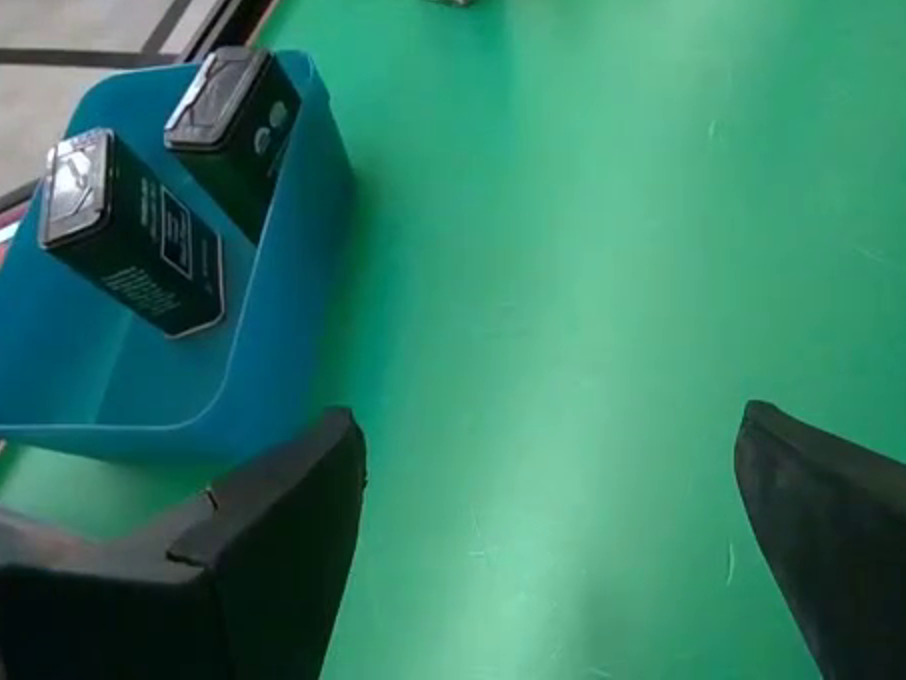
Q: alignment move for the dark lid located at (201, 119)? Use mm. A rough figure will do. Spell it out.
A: one hundred thirty millimetres left and forty-five millimetres up
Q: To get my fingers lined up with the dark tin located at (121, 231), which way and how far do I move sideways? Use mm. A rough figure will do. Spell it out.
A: one hundred sixty millimetres left
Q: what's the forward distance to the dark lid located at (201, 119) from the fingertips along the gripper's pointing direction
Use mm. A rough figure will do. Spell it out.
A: one hundred eighty-two millimetres
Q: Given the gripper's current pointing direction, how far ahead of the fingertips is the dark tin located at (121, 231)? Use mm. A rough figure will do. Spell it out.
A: one hundred sixty-one millimetres
